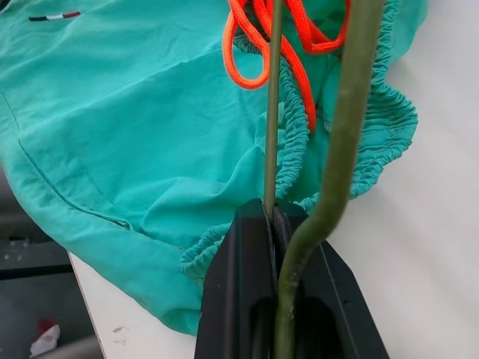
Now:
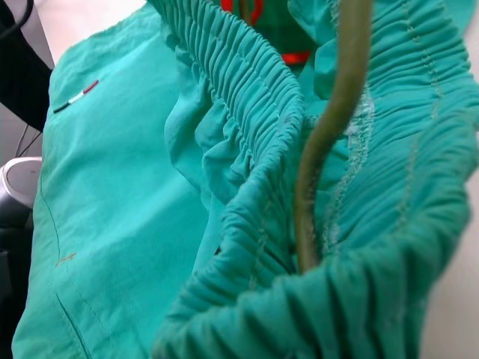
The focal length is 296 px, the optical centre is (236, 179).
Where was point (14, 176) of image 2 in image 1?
out of view
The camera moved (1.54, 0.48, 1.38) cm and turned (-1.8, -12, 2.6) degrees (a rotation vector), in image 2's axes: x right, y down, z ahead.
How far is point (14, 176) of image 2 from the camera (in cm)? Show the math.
Same point in image 1: out of view, so can't triangulate
Depth ≈ 34.5 cm
